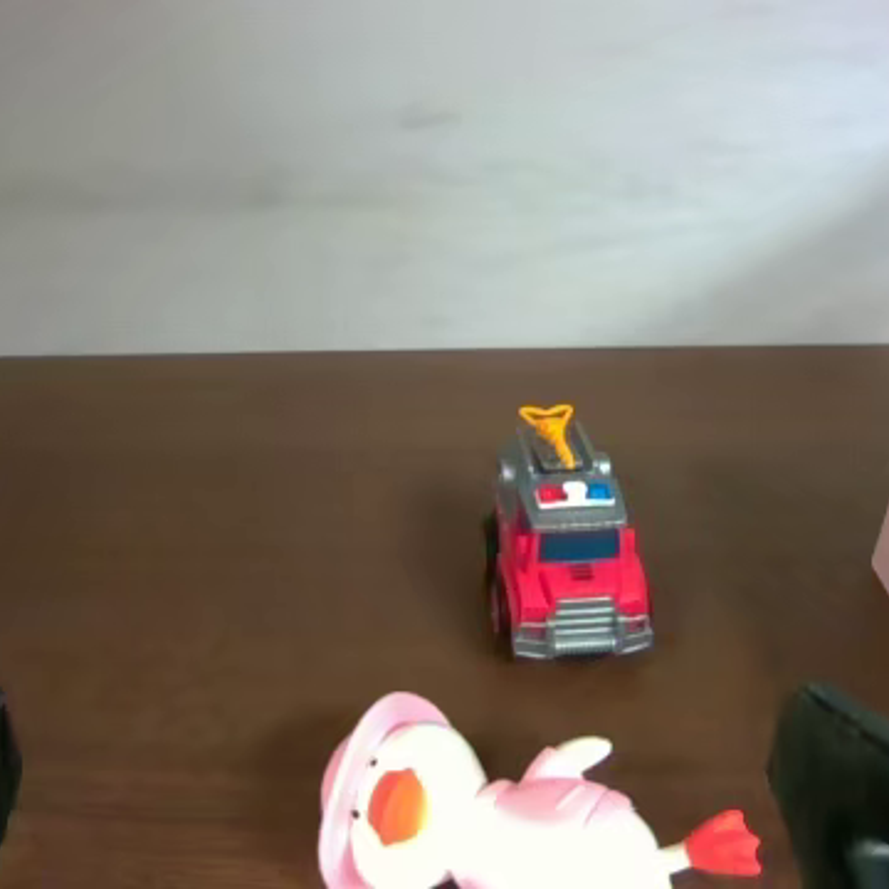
> Measured only along the gripper's pointing direction, how far away from the fingertips is the truck? A rough figure will do.
0.20 m
> Relative to my fingertips, how far to the side is the truck? A rough figure will do.
right: 0.07 m
